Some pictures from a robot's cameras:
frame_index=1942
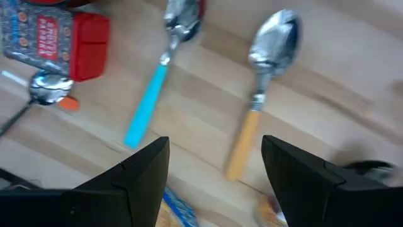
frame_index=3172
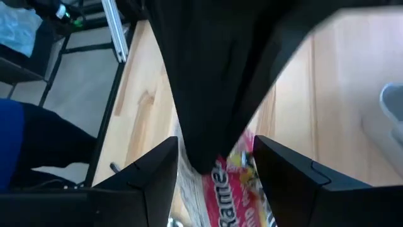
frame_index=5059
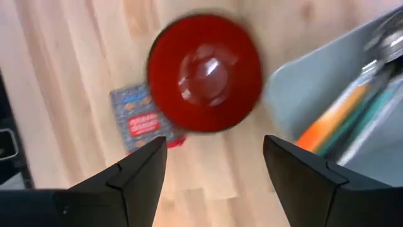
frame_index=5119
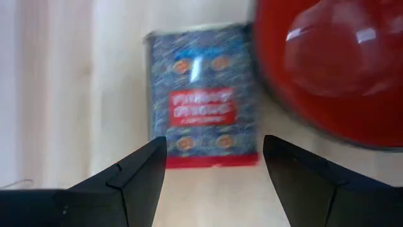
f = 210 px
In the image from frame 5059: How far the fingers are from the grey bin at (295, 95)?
6.6 inches
